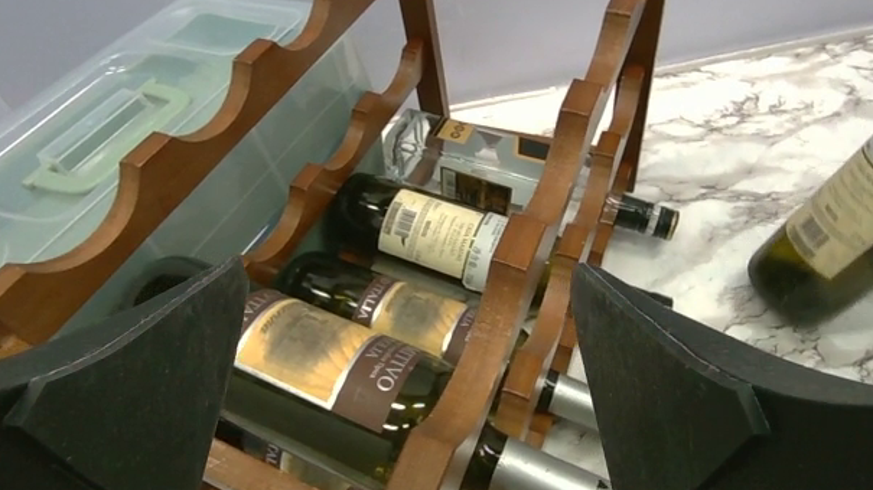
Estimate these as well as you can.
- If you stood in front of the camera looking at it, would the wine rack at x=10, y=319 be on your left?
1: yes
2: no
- 2
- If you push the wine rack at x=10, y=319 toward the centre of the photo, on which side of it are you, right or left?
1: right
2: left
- 2
